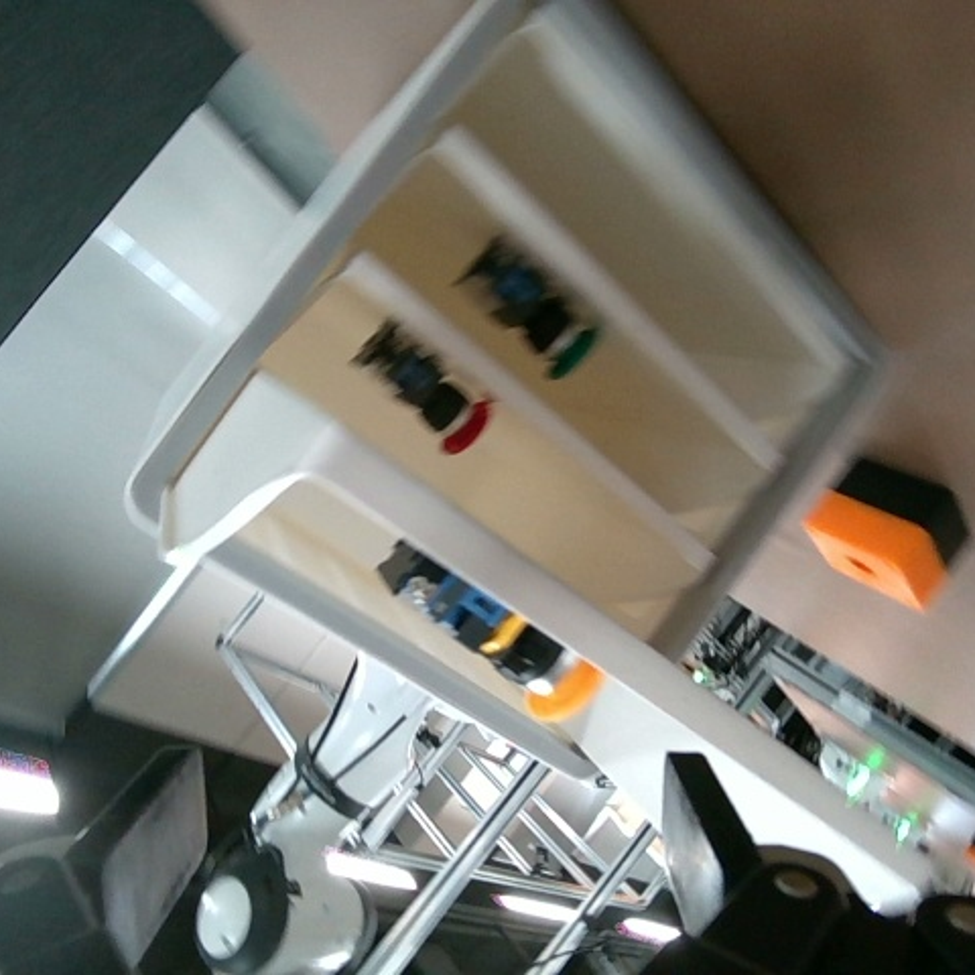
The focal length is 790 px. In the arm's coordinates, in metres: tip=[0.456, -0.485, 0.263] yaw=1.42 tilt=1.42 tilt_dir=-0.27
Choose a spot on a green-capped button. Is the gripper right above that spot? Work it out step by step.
Green-capped button: pixel (537, 326)
Going straight down, the gripper lands: above the picture
Offset right in the picture ≈ -0.075 m
Offset up in the picture ≈ -0.240 m
Picture right, in the arm's axes = (cos(yaw), sin(yaw)) = (cos(1.42), sin(1.42)) = (0.150, 0.989)
Picture up, in the arm's axes = (-sin(yaw), cos(yaw)) = (-0.989, 0.150)
Move = offset right × picture right + offset up × picture up = -0.075 × (0.150, 0.989) + (-0.240) × (-0.989, 0.150) = (0.226, -0.110) m
New position = tip + move = (0.456, -0.485) + (0.226, -0.110) = (0.682, -0.595) m
Length of the move = √(0.226² + (-0.110)²) = 0.251 m
Lined up (within 0.02 m)? 0.251 ≥ 0.02, so no
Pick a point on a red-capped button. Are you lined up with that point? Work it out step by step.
Red-capped button: pixel (435, 403)
Going straight down, the gripper lands: above the picture
Offset right in the picture ≈ -0.097 m
Offset up in the picture ≈ -0.259 m
Picture right, in the arm's axes = (cos(yaw), sin(yaw)) = (cos(1.42), sin(1.42)) = (0.150, 0.989)
Picture up, in the arm's axes = (-sin(yaw), cos(yaw)) = (-0.989, 0.150)
Move = offset right × picture right + offset up × picture up = -0.097 × (0.150, 0.989) + (-0.259) × (-0.989, 0.150) = (0.242, -0.135) m
New position = tip + move = (0.456, -0.485) + (0.242, -0.135) = (0.698, -0.620) m
Length of the move = √(0.242² + (-0.135)²) = 0.277 m
Lined up (within 0.02 m)? 0.277 ≥ 0.02, so no
